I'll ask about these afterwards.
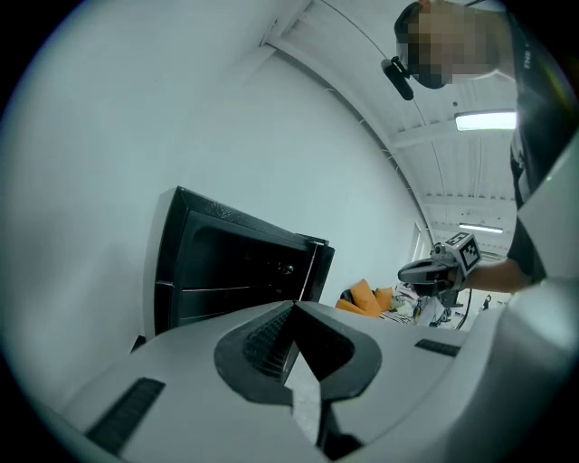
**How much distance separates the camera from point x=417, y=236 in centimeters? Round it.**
266 centimetres.

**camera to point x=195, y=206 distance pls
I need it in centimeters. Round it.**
15 centimetres.

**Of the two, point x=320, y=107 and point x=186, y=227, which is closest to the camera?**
Point x=186, y=227.

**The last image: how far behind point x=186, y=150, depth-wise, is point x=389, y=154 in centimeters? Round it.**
106 centimetres.

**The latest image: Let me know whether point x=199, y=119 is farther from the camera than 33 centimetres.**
Yes.

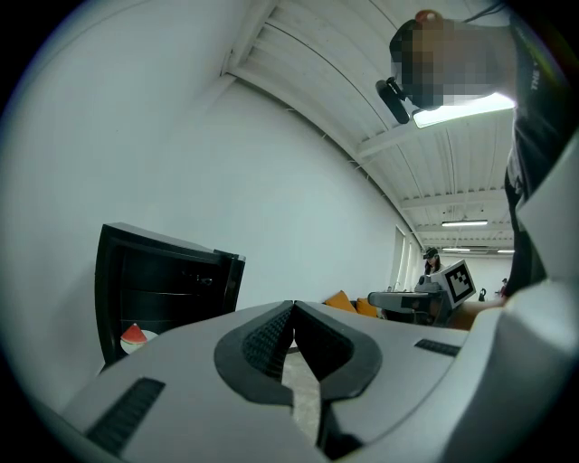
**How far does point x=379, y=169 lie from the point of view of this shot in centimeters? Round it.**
197 centimetres.

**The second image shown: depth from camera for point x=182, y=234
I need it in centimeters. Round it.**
81 centimetres.

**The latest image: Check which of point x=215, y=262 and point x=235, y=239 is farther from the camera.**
Point x=235, y=239.

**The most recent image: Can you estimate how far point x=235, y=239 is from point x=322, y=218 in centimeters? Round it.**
94 centimetres.

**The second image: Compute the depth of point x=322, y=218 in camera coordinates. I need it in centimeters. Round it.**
151 centimetres.

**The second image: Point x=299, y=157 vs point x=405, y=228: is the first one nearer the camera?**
Yes.

